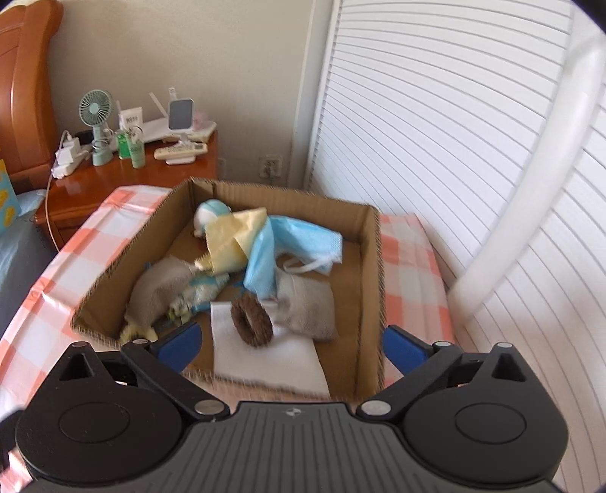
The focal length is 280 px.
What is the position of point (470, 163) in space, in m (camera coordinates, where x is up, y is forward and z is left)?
(0.137, 0.326, -0.252)

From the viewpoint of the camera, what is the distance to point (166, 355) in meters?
0.09

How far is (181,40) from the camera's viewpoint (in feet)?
1.97

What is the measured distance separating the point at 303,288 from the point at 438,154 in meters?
0.32

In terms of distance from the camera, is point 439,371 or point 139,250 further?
point 139,250

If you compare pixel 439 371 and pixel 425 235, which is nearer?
pixel 439 371

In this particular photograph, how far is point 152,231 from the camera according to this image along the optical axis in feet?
0.96

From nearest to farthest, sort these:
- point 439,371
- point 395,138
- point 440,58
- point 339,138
point 439,371 < point 440,58 < point 395,138 < point 339,138

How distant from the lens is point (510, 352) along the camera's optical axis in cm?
6.9

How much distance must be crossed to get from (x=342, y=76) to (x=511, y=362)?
80.5 centimetres

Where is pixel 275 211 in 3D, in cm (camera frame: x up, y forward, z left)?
(6.4, 36.4, 2.3)

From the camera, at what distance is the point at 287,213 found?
364 mm

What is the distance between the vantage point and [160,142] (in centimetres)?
70.5

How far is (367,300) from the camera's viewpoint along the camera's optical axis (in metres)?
0.28

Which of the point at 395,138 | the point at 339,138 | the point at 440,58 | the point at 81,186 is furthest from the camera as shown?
the point at 339,138

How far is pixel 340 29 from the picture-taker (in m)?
0.60

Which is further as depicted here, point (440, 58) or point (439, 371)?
point (440, 58)

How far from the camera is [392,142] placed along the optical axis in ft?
1.65

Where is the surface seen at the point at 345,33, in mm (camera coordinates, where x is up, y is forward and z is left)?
(621, 579, -146)

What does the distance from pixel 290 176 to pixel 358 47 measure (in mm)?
579

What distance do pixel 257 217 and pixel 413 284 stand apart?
218 mm

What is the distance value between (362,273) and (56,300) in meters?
0.40

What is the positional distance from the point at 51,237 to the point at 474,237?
85.5cm
